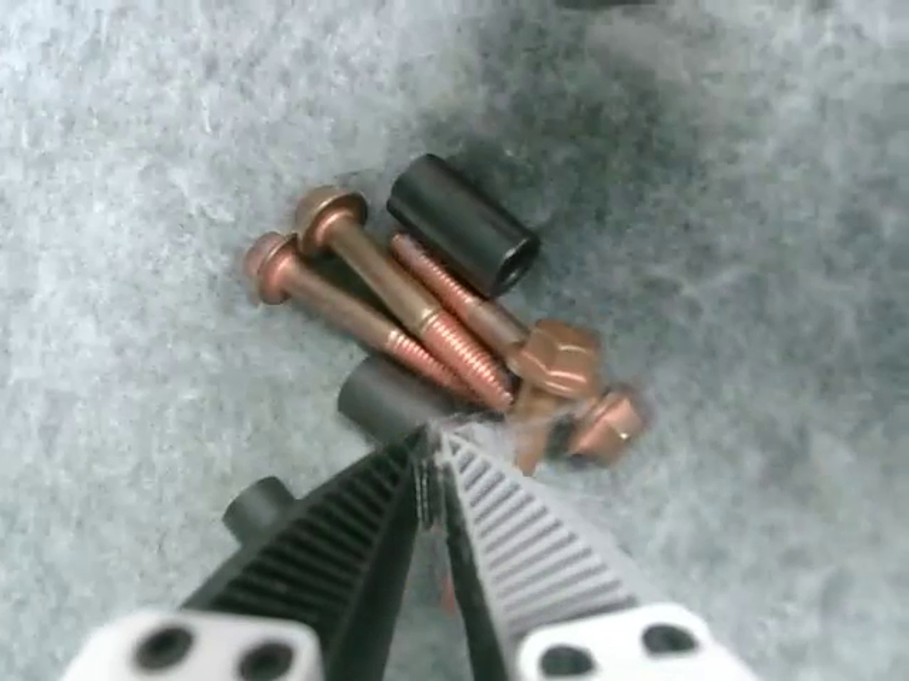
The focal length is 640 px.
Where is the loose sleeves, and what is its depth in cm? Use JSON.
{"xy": [462, 223], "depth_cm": 13.9}
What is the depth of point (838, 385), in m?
0.124
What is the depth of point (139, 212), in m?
0.192
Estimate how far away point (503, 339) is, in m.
0.141
